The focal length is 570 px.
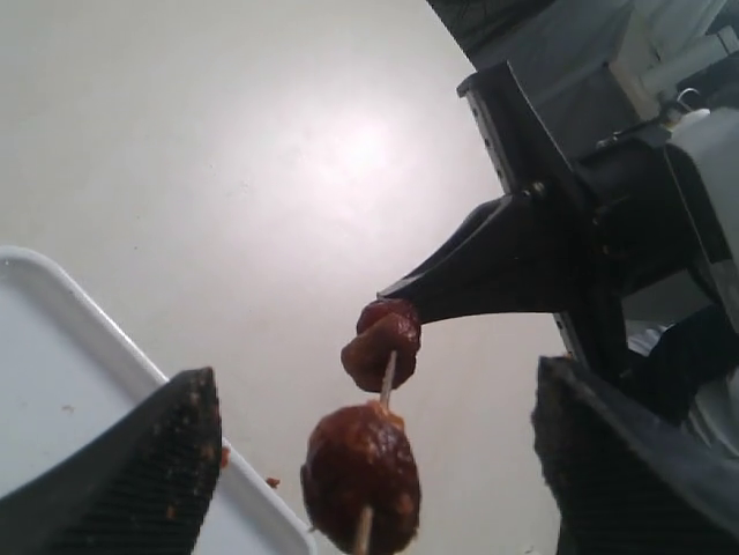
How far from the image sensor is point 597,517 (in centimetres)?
9.3

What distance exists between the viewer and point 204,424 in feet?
0.358

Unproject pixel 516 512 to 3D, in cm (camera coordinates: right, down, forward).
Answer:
(12.7, 22.4, 49.1)

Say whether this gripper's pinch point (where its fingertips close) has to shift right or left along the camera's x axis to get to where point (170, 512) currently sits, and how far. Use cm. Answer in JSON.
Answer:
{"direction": "left", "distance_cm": 3.4}

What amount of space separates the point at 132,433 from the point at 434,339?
426 mm

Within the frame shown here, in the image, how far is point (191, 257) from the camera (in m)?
0.361

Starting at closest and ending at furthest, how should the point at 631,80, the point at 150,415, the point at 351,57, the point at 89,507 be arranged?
the point at 89,507
the point at 150,415
the point at 351,57
the point at 631,80

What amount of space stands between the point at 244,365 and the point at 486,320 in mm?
290

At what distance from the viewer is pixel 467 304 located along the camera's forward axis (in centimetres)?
21.0

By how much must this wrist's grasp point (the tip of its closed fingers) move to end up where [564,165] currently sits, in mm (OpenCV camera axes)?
(71, -63, 91)

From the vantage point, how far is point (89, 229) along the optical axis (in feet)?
1.059

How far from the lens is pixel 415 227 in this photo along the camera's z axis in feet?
1.793

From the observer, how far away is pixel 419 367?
1.552 ft

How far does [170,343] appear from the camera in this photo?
330mm

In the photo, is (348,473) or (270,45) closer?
(348,473)

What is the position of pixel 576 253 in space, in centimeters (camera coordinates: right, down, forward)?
(7.8, 0.1, 21.4)

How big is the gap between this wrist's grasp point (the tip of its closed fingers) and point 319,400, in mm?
280

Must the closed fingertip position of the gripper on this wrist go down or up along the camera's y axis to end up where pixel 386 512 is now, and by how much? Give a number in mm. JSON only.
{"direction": "down", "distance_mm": 20}

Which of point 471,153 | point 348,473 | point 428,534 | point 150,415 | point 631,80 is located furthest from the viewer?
point 631,80

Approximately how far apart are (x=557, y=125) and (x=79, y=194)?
1713 millimetres

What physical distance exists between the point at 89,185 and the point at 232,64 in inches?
6.88

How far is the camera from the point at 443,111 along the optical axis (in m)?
0.677

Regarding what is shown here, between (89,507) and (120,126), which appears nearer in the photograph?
(89,507)

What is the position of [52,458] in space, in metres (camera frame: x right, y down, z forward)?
(-0.147, 0.096, 0.267)

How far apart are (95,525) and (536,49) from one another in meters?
2.101

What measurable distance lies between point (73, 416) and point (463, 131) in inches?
21.19

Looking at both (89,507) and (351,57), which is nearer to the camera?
(89,507)
